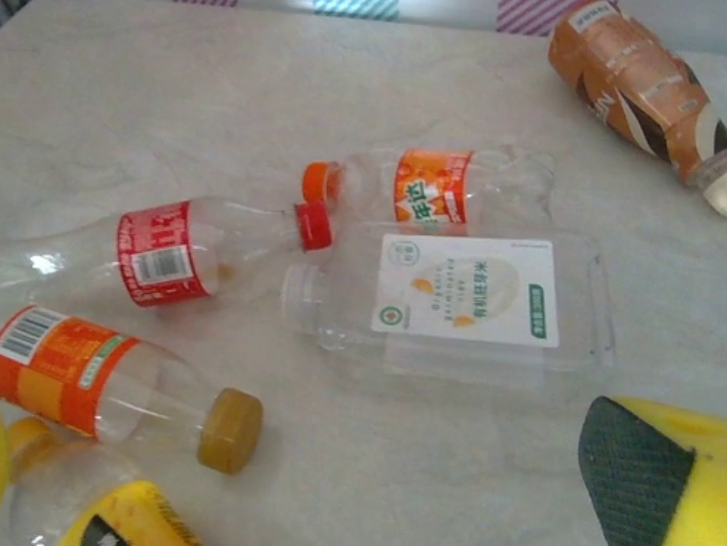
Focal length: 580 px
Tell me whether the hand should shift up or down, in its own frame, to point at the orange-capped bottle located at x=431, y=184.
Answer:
In the gripper frame, pointing straight at the orange-capped bottle located at x=431, y=184 requires the gripper to move down.
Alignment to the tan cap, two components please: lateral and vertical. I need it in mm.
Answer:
Slide 29 mm to the left and 147 mm down.
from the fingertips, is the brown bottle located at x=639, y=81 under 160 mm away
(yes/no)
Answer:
No
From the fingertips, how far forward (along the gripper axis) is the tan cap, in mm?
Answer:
About 137 mm along the axis.
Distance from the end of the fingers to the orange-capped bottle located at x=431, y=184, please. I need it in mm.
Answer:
I'd put it at 260 mm.
